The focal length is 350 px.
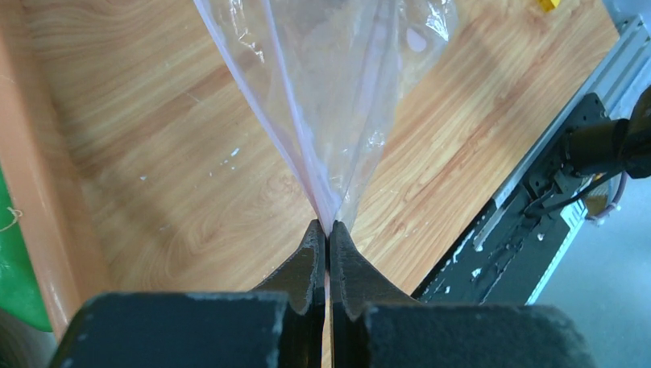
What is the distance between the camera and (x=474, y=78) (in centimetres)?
39.9

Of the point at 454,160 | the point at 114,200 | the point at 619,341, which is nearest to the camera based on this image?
the point at 114,200

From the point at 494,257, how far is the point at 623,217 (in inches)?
10.62

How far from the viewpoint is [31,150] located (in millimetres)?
99

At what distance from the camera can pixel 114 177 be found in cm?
25.1

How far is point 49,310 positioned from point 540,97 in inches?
20.39

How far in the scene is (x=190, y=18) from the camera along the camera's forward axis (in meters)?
0.280

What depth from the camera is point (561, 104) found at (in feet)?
1.508

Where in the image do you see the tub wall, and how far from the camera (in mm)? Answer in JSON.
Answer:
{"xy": [33, 151], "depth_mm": 99}

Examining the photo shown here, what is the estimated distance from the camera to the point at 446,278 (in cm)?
36.2

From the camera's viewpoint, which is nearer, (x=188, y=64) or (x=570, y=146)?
(x=188, y=64)

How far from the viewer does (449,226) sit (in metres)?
0.369

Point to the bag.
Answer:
[329,104]

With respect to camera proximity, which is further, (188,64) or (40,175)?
(188,64)

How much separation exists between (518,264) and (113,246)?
410 mm

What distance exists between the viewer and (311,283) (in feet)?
0.271

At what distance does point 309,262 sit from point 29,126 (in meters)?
0.089

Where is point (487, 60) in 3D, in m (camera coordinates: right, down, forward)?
(0.194, -0.147, 0.410)

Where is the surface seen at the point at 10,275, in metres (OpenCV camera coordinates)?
(-0.096, 0.028, 0.106)
